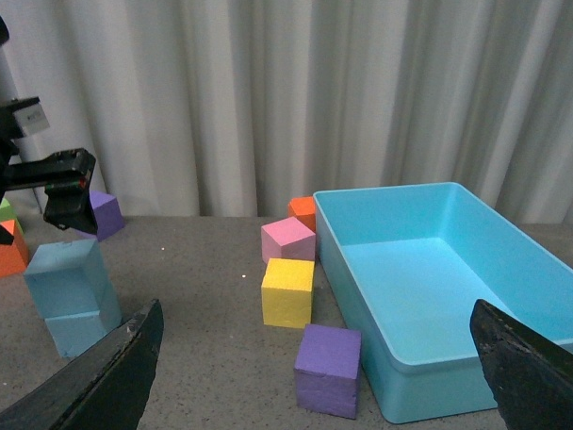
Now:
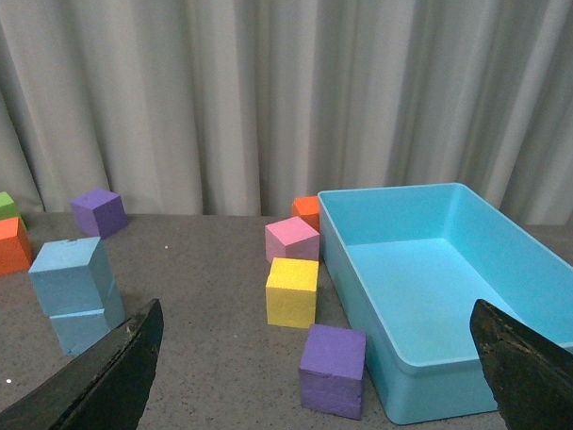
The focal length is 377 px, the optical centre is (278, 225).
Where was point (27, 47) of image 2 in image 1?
[22, 50]
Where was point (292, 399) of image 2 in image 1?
[288, 399]
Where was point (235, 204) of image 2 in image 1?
[231, 205]
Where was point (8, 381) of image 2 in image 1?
[4, 383]
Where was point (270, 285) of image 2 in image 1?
[265, 285]
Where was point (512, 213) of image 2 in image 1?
[507, 212]
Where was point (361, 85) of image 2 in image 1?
[356, 85]
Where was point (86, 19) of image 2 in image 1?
[81, 21]
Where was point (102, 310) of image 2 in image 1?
[97, 312]
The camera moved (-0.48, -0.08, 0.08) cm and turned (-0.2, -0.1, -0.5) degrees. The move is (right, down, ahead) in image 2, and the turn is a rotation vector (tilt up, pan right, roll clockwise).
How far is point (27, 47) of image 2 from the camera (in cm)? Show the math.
Match in image 1: (22, 50)
Lens distortion: small
Without the rotation = (22, 50) rotated by (0.2, 0.1, 0.5) degrees = (24, 46)
Parallax in x = 24 - 27 = -3 px, too small to triangulate
Estimated depth ≈ 55.1 cm
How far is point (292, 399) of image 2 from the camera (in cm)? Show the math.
Match in image 1: (288, 399)
Lens distortion: small
Without the rotation = (288, 399) rotated by (0.2, 0.1, 0.5) degrees = (287, 397)
Parallax in x = 287 - 292 = -5 px, too small to triangulate
Estimated depth ≈ 37.8 cm
